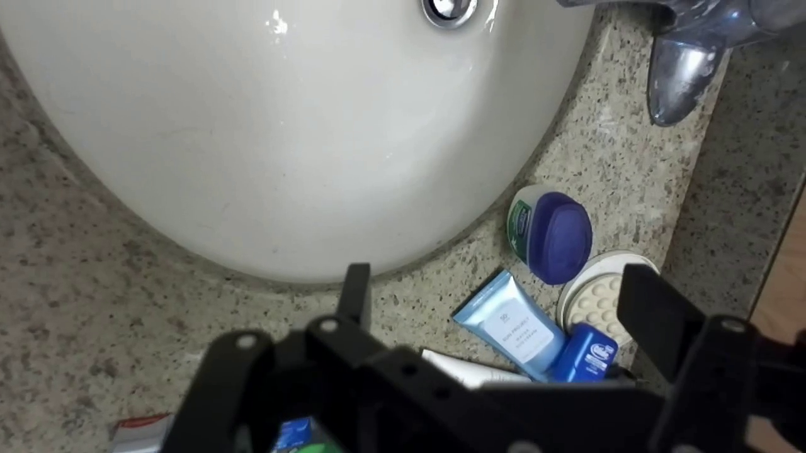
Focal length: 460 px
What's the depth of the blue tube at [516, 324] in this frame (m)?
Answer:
0.339 m.
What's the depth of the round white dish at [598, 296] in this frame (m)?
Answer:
0.347 m.
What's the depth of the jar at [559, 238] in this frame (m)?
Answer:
0.272 m.
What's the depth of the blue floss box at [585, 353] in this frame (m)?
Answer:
0.342 m.
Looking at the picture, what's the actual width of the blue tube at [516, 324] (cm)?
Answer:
4.7 cm.
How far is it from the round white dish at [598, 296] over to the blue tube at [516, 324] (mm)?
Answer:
67 mm.
